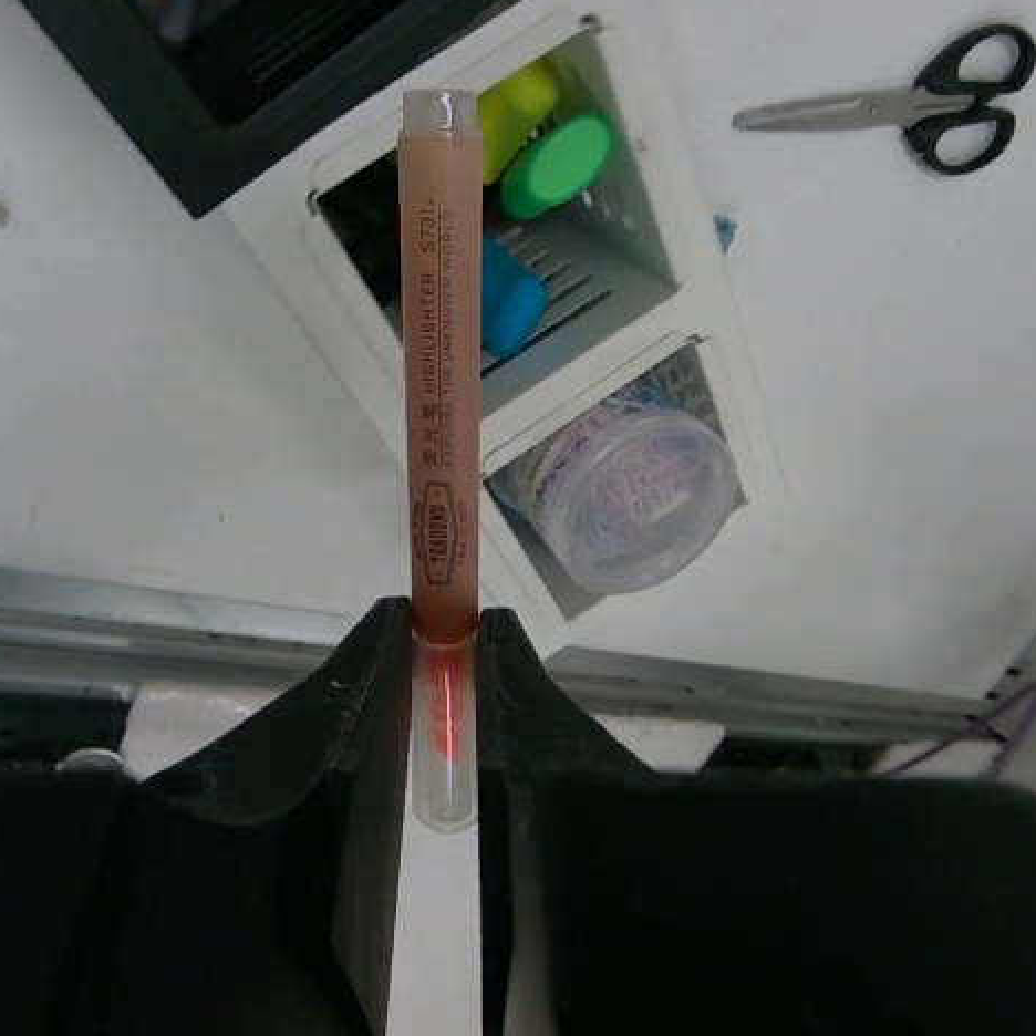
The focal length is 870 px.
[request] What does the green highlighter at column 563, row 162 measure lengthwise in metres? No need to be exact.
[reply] 0.03 metres.
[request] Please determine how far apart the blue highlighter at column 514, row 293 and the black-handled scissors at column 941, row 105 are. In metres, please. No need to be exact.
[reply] 0.29 metres.
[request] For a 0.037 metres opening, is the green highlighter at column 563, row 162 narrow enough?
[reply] Yes.
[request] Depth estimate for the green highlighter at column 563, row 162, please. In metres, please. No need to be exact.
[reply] 0.21 metres.
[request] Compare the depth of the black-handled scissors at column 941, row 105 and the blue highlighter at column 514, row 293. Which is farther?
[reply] The black-handled scissors.
